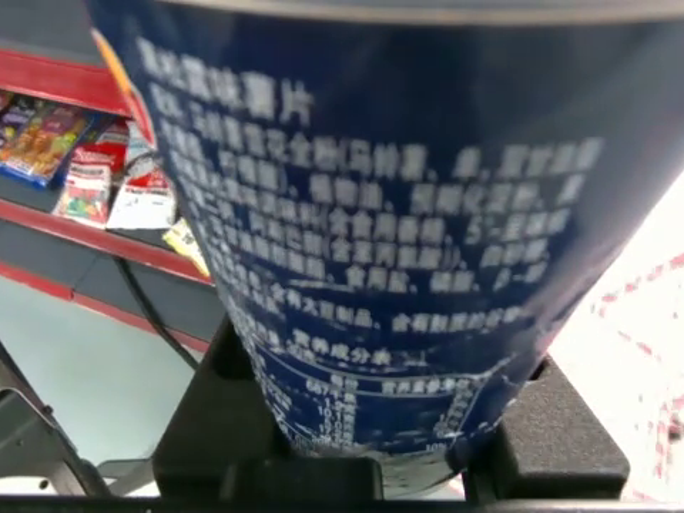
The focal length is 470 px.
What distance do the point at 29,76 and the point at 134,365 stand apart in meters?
0.979

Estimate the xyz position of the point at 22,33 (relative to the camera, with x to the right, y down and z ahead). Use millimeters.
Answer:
(-321, -224, 454)

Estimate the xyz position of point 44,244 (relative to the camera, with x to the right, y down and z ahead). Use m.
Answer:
(-0.884, -0.036, 1.352)

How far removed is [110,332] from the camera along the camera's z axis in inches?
51.76

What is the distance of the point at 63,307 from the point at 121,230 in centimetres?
70.5

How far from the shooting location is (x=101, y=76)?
0.418 meters

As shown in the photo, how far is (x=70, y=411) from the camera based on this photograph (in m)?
1.236

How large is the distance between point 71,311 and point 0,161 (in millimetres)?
565

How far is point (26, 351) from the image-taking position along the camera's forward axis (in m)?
1.325

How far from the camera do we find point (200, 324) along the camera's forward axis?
46.60 inches

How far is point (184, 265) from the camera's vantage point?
0.808 meters

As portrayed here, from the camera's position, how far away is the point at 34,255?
134.1cm

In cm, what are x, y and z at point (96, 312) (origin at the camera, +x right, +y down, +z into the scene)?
(-72.4, 16.6, 134.5)

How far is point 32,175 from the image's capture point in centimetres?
90.4

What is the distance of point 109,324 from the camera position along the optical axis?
1.325 m

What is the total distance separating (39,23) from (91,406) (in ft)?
3.511
